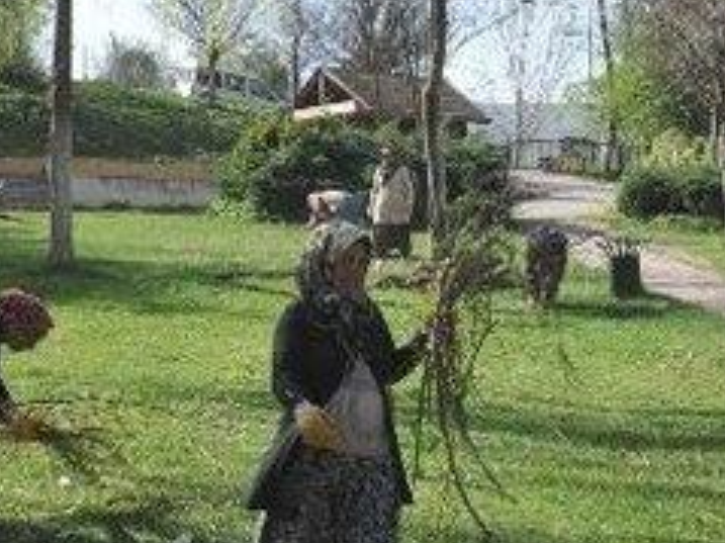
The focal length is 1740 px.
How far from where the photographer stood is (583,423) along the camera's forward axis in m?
11.5

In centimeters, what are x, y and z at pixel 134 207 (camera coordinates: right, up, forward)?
(-544, 151, 4266)

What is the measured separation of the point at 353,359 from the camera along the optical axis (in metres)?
6.34

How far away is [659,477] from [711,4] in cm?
2605

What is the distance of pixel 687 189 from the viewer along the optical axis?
36.3m

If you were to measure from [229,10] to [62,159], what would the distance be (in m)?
3.78

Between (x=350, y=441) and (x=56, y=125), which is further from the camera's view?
(x=56, y=125)

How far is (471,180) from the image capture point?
7136 millimetres

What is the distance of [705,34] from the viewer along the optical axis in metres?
35.1

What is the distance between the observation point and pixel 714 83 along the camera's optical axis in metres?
33.2

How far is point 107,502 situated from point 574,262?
1485cm

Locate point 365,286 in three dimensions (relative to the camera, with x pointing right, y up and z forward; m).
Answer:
(0.01, -0.06, 6.47)

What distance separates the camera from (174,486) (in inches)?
360

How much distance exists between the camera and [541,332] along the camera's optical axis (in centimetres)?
1561

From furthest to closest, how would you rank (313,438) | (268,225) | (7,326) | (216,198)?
(216,198) > (268,225) > (7,326) > (313,438)

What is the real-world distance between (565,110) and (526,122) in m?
20.4

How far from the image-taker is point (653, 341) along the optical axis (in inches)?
629

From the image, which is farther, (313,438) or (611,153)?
(611,153)

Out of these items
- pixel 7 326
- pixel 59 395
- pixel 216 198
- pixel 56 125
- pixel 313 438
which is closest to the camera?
pixel 313 438

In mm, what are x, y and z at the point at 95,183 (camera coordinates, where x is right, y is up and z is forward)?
(-6585, 2161, 44123)

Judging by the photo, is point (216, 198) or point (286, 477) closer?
point (286, 477)

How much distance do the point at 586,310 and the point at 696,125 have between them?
33.5 metres

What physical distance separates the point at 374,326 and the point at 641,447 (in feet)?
15.4
